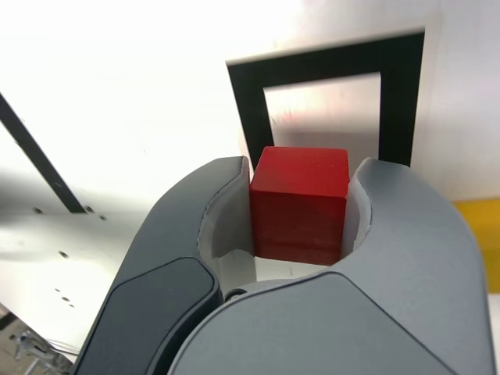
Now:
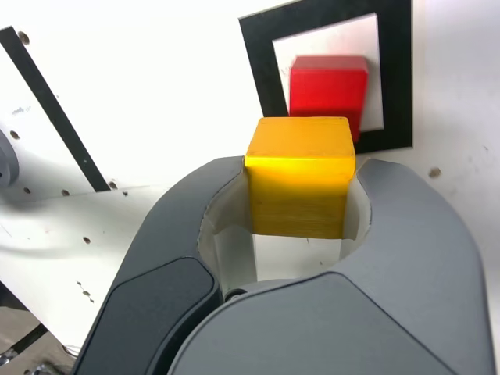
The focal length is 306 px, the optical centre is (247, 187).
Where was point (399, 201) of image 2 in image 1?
on the gripper
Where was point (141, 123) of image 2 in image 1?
[118, 155]
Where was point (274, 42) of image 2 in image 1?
[265, 90]
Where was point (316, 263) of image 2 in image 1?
hidden
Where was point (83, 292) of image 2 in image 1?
[62, 298]
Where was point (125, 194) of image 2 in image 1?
[102, 218]
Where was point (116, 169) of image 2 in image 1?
[92, 193]
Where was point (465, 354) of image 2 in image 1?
on the gripper
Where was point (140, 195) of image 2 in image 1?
[118, 221]
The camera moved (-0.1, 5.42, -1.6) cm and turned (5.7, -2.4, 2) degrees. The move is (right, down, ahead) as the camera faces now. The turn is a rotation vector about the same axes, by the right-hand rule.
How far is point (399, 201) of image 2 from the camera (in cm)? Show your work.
Same point in image 1: it moves with the camera, so can't triangulate
Estimated depth ≈ 8.1 cm
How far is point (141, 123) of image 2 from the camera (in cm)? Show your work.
Same point in image 1: (118, 155)
Lens distortion: small
Without the rotation = (118, 155) rotated by (-5.7, 2.4, -2) degrees = (133, 190)
Disparity in y = 190 − 123 = 67 px
Pixels from centre = 190 − 187 = 3 px
Depth = (focal length × move down − pixels from centre × move ahead) / disparity = (306 × 5.42 − 3 × (-1.6)) / 67 = (1658.52 − (-4.8)) / 67 = 1663.32 / 67 = 24.8 cm
